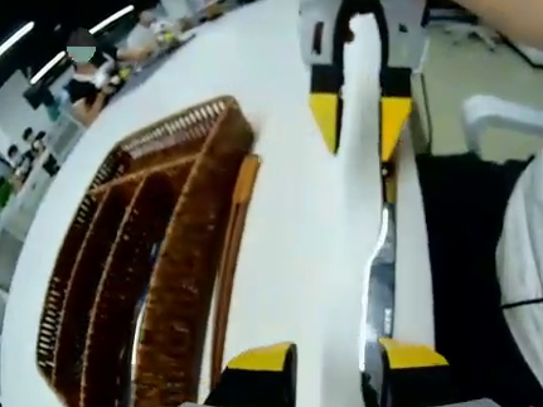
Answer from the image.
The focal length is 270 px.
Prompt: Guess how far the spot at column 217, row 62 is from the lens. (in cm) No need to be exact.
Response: 57 centimeters.

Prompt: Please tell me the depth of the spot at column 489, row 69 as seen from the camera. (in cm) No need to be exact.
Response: 128 centimeters.

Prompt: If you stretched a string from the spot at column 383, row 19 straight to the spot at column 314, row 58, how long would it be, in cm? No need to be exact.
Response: 6 centimeters.

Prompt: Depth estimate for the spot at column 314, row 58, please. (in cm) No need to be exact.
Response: 17 centimeters.

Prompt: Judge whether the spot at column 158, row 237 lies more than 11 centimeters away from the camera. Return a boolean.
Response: True

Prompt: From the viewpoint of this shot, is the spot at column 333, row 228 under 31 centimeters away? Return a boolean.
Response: True

